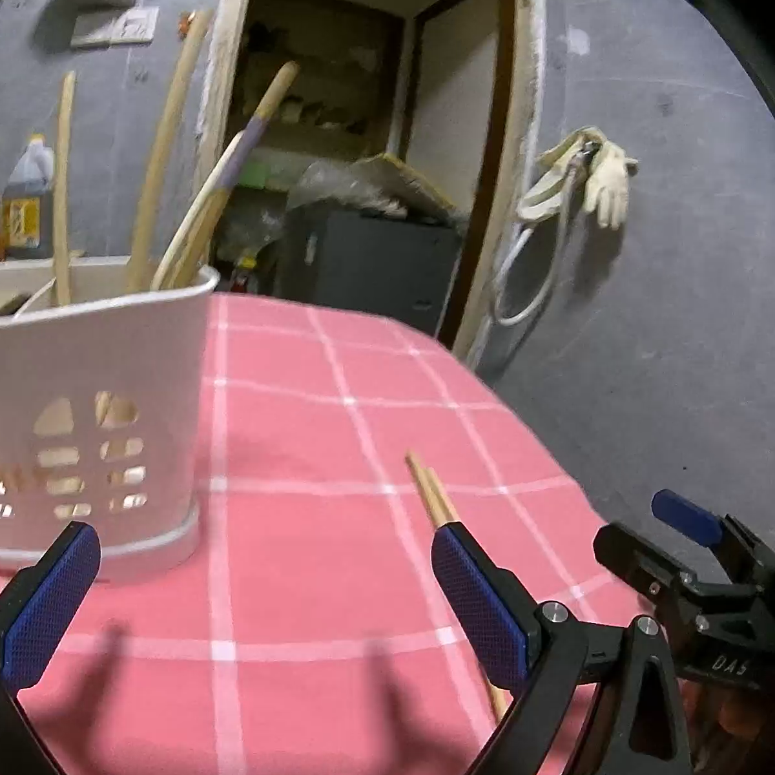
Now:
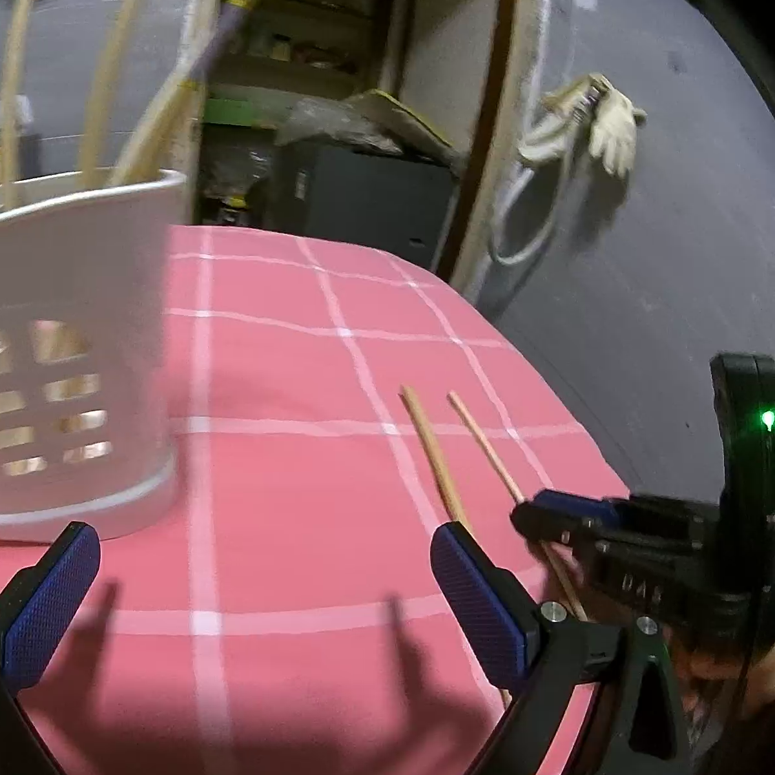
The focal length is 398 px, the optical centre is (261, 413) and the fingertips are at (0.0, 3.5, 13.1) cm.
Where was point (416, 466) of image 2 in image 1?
[411, 521]
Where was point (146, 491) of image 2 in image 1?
[173, 538]
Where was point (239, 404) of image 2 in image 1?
[252, 465]
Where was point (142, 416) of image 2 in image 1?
[176, 475]
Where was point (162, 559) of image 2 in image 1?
[185, 597]
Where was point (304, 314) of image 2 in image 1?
[312, 383]
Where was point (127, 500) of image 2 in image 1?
[157, 545]
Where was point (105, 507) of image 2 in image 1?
[138, 550]
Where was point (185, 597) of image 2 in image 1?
[205, 629]
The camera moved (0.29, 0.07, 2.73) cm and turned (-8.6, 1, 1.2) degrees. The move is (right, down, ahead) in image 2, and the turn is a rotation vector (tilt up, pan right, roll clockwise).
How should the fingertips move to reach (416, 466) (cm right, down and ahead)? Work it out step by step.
In image 1: (411, 521)
Lens distortion: too large to triangulate
Depth: about 20.0 cm
Right of the camera: about 8.3 cm
Down from the camera: about 2.8 cm
Offset = (right, down, depth) - fingertips = (8.3, 2.8, 20.0) - (0.0, 3.5, 13.1) = (8.3, -0.7, 6.9) cm
Between the fingers? no
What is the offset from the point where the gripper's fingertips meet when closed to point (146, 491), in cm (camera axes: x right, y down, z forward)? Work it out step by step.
In image 1: (173, 538)
Lens distortion: small
Corrected for the turn = (173, 538) rotated by (8.6, -1, -1.2) degrees = (171, 477)
Shift in x = 171 - 146 = 25 px
Pixels from centre = 171 - 261 = -90 px
Depth = (focal length * move right - pixels from centre * move ahead) / shift = (398 * 0.29 - (-90) * 2.73) / 25 = (115.42 - (-245.7)) / 25 = 361.12 / 25 = 14.4 cm
Right of the camera: about -4.4 cm
Down from the camera: about 3.0 cm
Offset = (right, down, depth) - fingertips = (-4.4, 3.0, 14.4) - (0.0, 3.5, 13.1) = (-4.4, -0.5, 1.3) cm
Between the fingers? maybe
